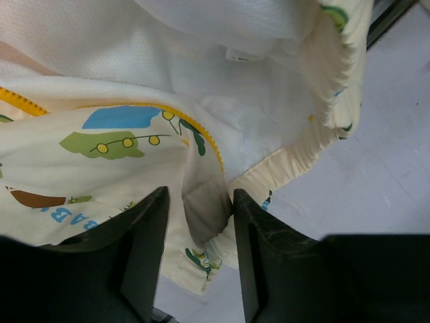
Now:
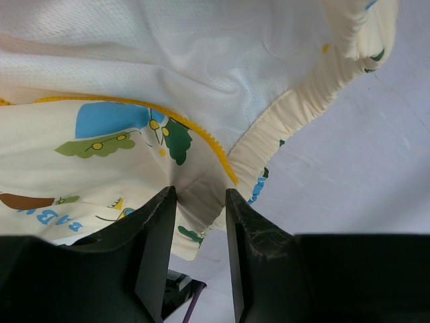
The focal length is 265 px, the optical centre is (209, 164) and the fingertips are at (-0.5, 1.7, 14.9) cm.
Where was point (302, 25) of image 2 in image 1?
[294, 96]
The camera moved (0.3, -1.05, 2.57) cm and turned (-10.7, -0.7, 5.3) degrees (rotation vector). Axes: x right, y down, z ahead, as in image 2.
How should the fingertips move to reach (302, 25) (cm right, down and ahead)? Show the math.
Match in image 1: (294, 96)
Lens distortion: small
Corrected for the turn = (294, 96) rotated by (10.7, 0.7, -5.3) degrees = (294, 31)
Shift in x = 294 - 302 = -8 px, too small to triangulate
Estimated depth ≈ 17.0 cm
Right of the camera = (x - centre x) * depth / focal length = (302 - 209) * 17.0 / 265 = 6.0 cm
Down from the camera = (y - centre y) * depth / focal length = (25 - 164) * 17.0 / 265 = -8.9 cm
Offset = (right, down, depth) - fingertips = (6.0, -8.9, 17.0) - (-0.5, 1.7, 14.9) = (6.5, -10.6, 2.1) cm
If I closed now, would that point be between the fingertips? no
